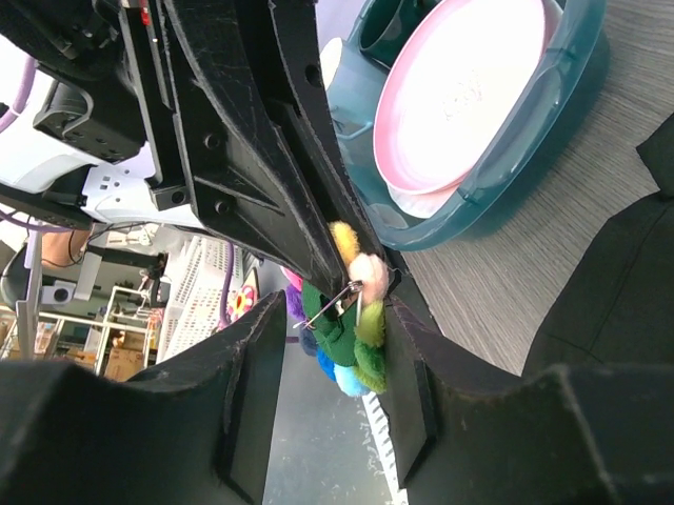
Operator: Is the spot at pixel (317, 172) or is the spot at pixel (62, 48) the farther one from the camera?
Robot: the spot at pixel (62, 48)
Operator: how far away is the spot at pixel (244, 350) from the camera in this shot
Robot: 89 millimeters
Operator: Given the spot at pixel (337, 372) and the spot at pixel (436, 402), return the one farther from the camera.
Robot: the spot at pixel (337, 372)
